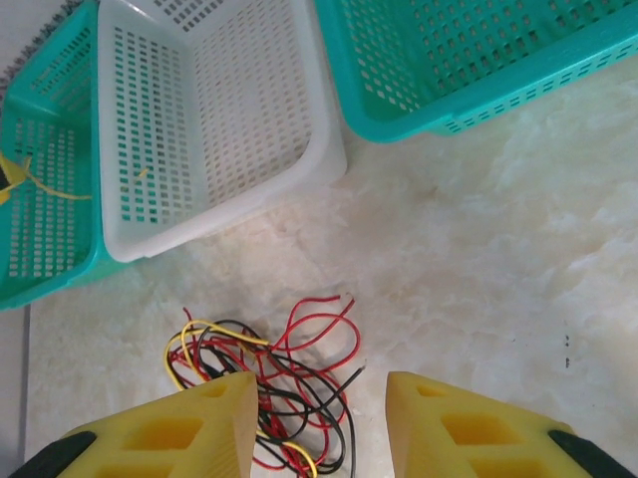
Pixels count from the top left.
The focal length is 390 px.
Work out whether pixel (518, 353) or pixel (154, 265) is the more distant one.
pixel (154, 265)

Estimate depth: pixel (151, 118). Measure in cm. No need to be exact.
45

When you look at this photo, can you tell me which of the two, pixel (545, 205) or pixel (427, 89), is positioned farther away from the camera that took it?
pixel (427, 89)

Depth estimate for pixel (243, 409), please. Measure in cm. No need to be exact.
8

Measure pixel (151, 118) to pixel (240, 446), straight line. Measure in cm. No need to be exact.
46

